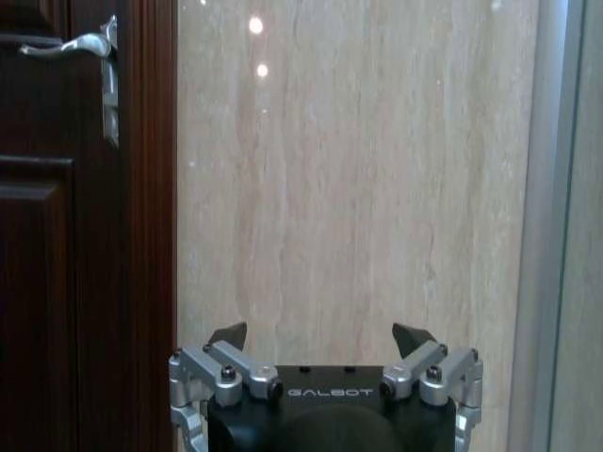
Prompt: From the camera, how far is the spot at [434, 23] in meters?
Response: 0.421 m

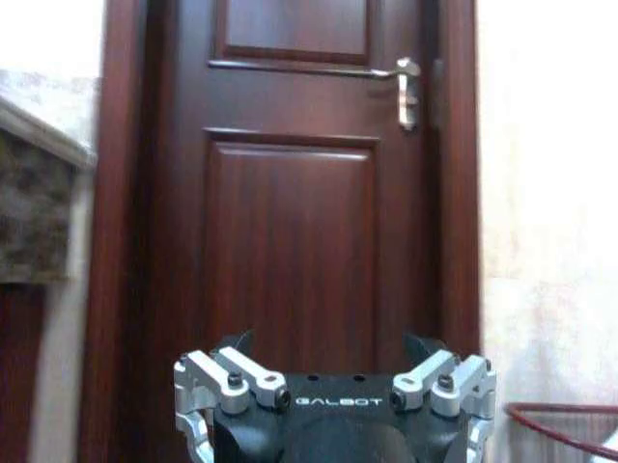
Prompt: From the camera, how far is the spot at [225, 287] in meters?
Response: 0.760 m

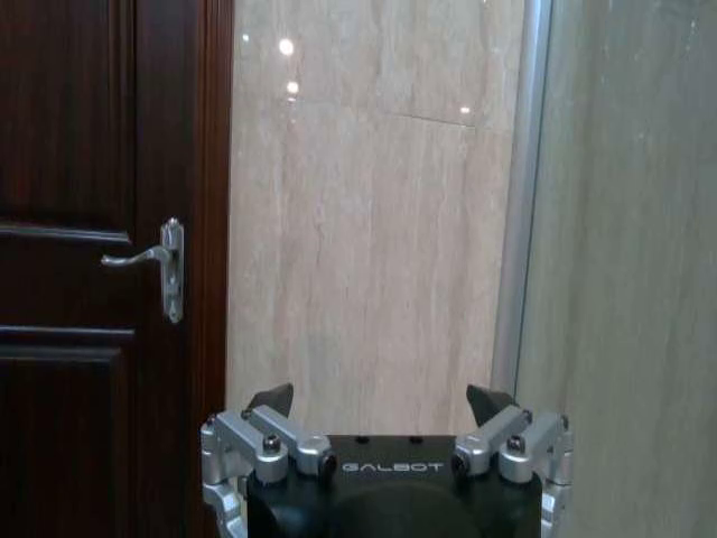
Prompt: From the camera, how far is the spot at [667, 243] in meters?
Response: 0.737 m

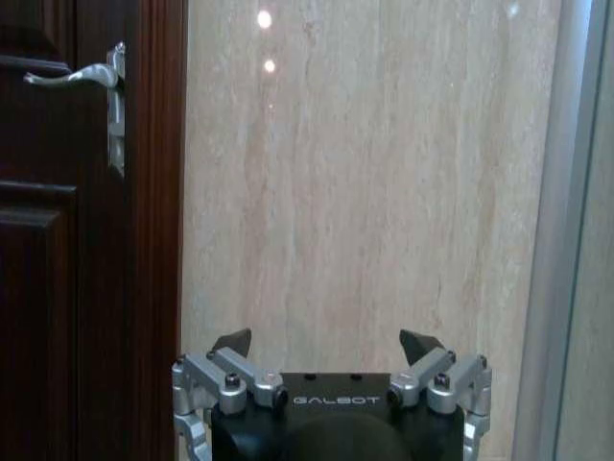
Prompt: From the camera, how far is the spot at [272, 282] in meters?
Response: 0.420 m

